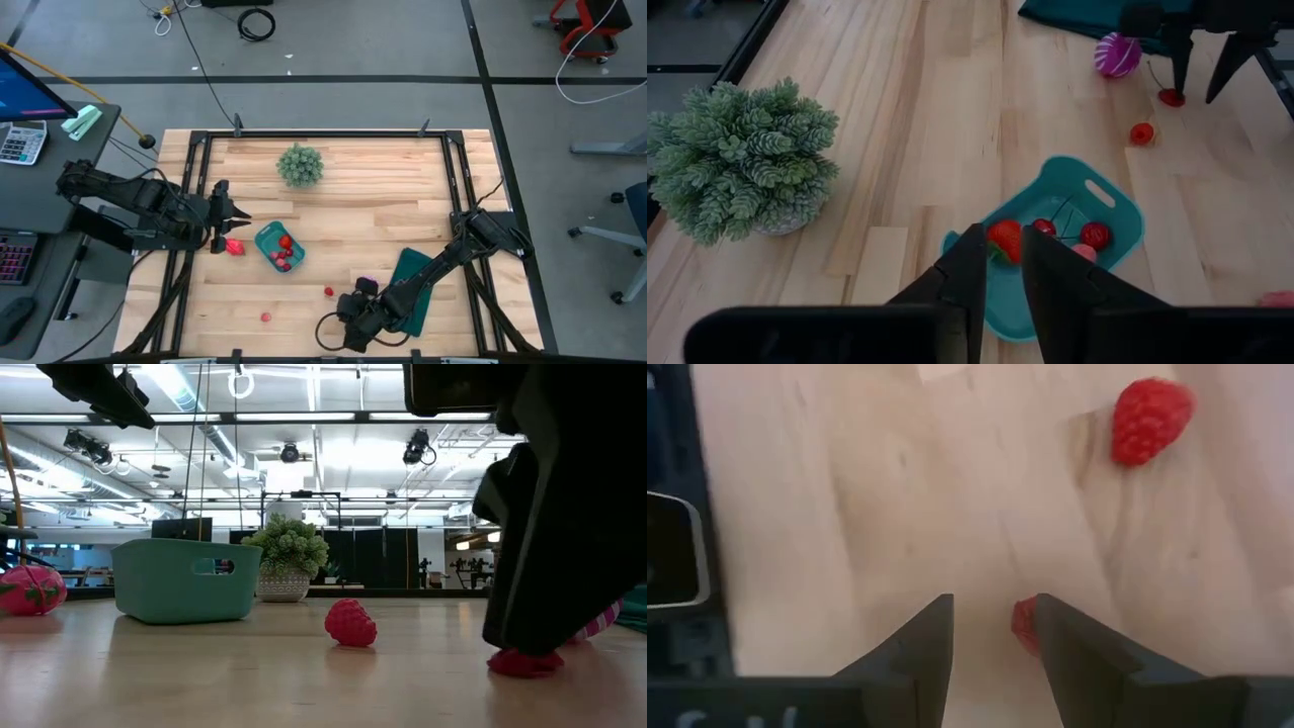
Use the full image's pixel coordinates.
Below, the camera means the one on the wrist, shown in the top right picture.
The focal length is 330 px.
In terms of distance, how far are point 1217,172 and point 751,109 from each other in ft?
1.476

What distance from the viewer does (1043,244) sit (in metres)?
0.089

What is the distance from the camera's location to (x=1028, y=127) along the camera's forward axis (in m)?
0.395

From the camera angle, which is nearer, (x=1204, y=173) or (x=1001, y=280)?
(x=1001, y=280)

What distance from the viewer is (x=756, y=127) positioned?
250 millimetres

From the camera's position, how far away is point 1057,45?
1.556 feet

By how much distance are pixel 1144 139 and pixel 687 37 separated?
3169 mm

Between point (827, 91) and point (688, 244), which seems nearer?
point (688, 244)

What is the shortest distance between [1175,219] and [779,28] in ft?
2.088

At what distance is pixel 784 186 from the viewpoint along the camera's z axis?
26.5cm

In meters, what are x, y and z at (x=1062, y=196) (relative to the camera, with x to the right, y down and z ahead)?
(0.092, 0.011, 0.335)

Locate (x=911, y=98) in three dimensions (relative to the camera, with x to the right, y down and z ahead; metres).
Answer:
(-0.081, -0.115, 0.433)

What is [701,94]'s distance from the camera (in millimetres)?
252

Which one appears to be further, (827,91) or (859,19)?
(859,19)

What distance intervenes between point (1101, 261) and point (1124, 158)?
0.430ft

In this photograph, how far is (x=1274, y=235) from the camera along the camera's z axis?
0.307 m

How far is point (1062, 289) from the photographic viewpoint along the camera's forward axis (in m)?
0.069
